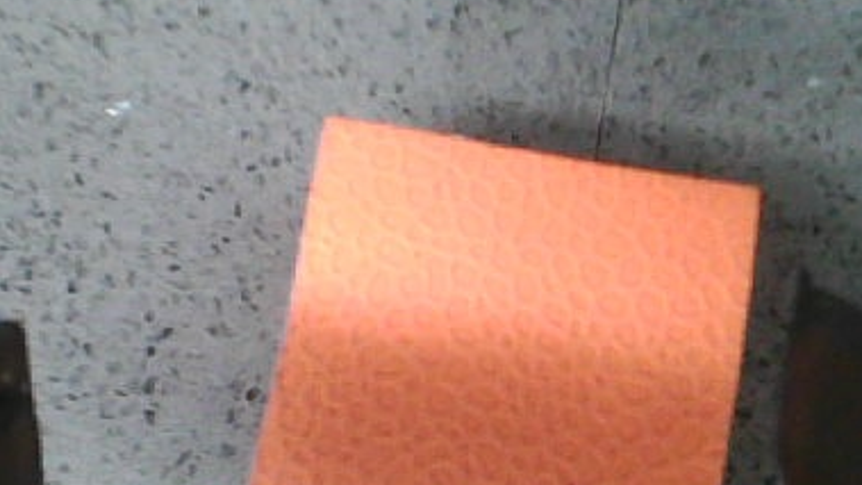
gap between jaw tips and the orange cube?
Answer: 3.4 centimeters
